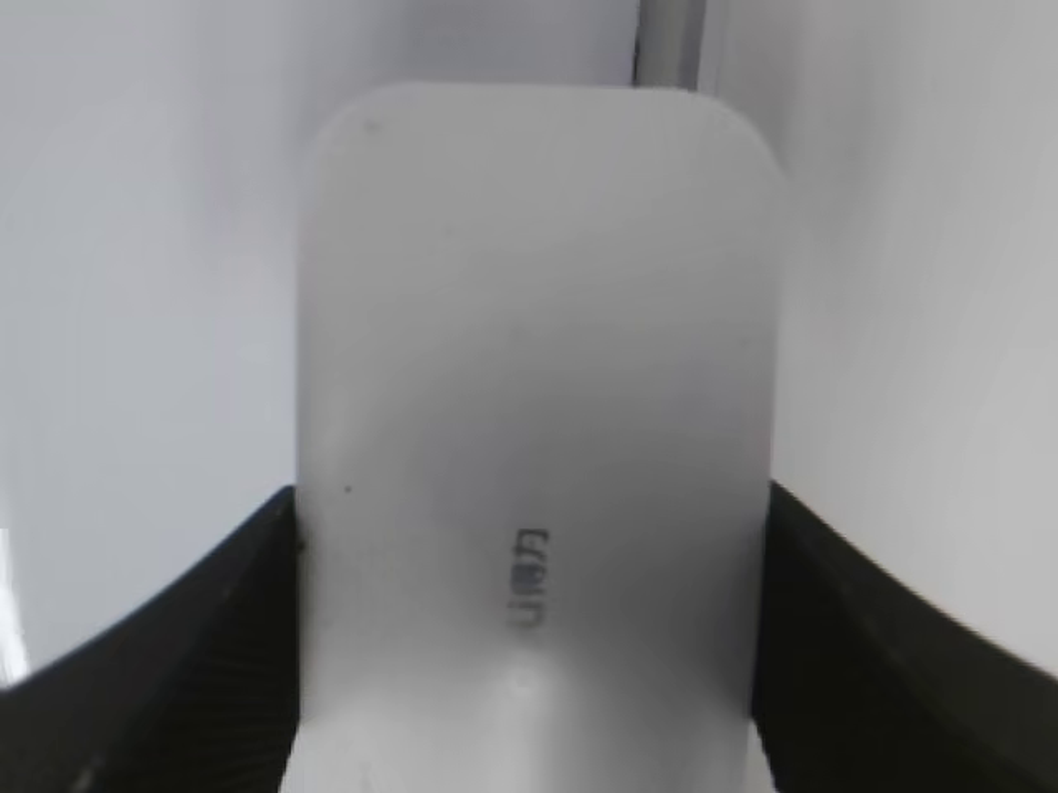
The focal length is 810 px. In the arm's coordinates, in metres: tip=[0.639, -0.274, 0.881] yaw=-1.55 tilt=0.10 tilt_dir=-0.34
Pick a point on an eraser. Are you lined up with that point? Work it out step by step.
Eraser: at (538, 415)
Spot straight below the gripper: (525, 536)
Offset right in the image ≈ 0.001 m
Offset up in the image ≈ 0.025 m
Image right, in the arm's axes = (cos(yaw), sin(yaw)) = (cos(-1.55), sin(-1.55)) = (0.021, -1.000)
Image up, in the arm's axes = (-sin(yaw), cos(yaw)) = (1.000, 0.021)
Move = offset right · image right + offset up · image up = 0.001 · (0.021, -1.000) + 0.025 · (1.000, 0.021) = (0.025, 0.000) m
Target = tip + move = (0.639, -0.274) + (0.025, 0.000) = (0.664, -0.274) m
Length of the move = √(0.025² + 0.000²) = 0.025 m
Lined up (within 0.02 m)? 0.025 ≥ 0.02, so no
